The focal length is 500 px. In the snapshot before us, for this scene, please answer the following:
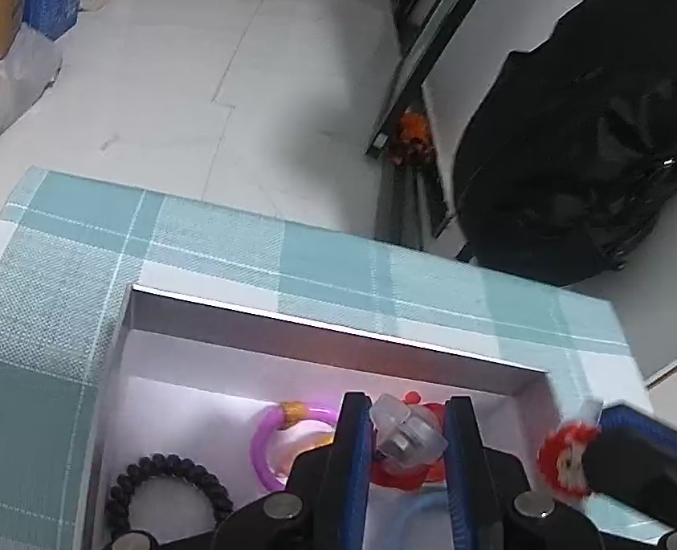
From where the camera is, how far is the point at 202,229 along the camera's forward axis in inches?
10.59

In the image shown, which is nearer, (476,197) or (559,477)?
(559,477)

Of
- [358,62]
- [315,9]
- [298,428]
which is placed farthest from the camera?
[315,9]

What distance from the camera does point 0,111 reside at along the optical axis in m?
0.72

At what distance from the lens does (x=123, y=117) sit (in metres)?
0.93

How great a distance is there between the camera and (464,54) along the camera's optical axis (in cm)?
115.5

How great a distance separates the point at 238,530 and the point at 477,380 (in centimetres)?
15.8

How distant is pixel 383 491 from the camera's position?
204mm

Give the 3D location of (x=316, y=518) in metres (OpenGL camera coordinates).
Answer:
(-0.005, -0.041, -0.077)

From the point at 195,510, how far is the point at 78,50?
1.21m

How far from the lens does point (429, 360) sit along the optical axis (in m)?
0.20

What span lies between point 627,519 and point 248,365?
24.3 cm

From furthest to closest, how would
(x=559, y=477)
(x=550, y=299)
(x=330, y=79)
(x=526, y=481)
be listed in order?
(x=330, y=79) → (x=550, y=299) → (x=559, y=477) → (x=526, y=481)

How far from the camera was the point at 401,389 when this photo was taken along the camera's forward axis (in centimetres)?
21.2

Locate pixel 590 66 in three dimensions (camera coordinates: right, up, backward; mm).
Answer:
(253, 220, -431)

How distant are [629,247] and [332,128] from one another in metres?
0.84

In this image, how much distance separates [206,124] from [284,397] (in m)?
0.92

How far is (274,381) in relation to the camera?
203 millimetres

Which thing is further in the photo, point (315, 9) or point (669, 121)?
point (315, 9)

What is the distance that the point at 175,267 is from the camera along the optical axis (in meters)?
0.25

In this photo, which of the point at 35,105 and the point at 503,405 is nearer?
the point at 503,405

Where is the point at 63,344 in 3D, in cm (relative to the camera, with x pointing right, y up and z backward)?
(-12.3, -2.9, -19.4)

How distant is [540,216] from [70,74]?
1030 mm
